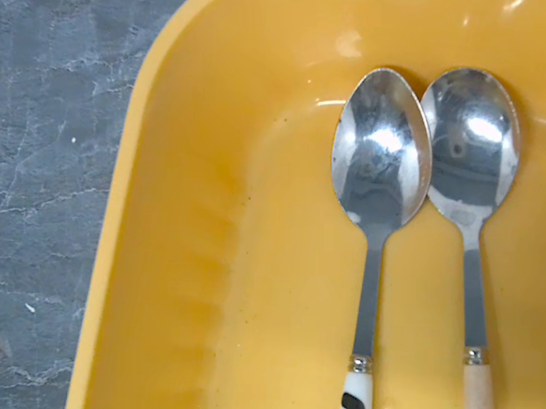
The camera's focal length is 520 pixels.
The camera is separated from point [456, 358] by 0.17 meters.
The camera is separated from point [5, 295] by 0.25 meters.
The camera is separated from point [408, 221] by 0.19 meters.
The camera is separated from point [413, 29] by 0.17 meters.
The camera is separated from point [153, 77] by 0.17 meters.
The camera is separated from point [146, 69] by 0.17 meters.
